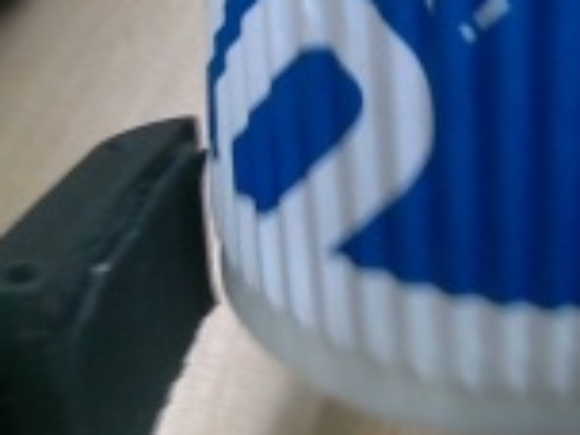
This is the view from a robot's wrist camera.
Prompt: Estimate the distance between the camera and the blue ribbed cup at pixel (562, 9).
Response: 65 mm

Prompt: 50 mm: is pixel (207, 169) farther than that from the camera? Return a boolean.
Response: true

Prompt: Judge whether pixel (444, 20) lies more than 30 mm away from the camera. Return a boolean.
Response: true

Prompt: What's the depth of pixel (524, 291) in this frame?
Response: 80 mm

